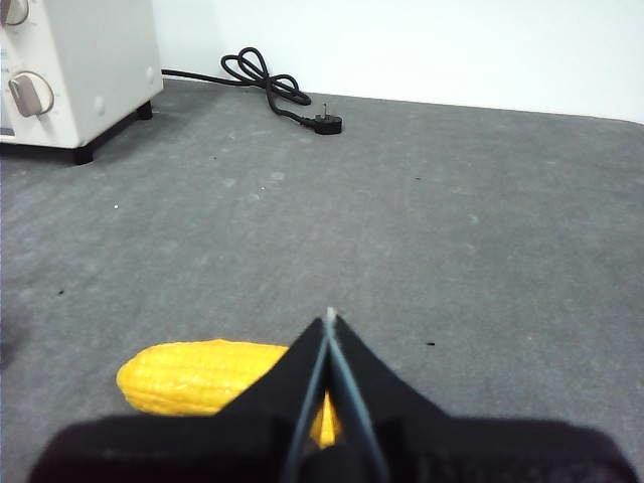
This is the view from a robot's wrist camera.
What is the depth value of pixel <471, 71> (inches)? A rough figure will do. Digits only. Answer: 27
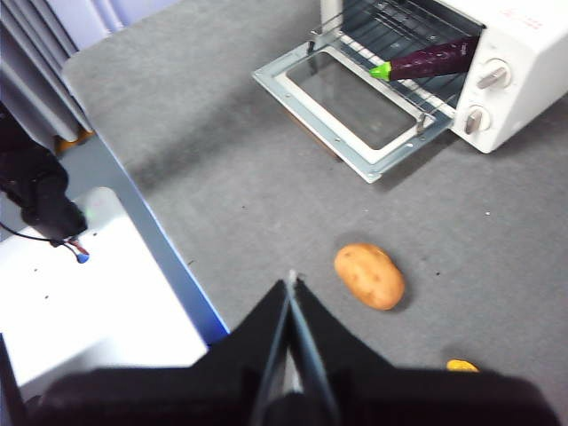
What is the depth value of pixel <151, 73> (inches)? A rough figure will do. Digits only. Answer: 30
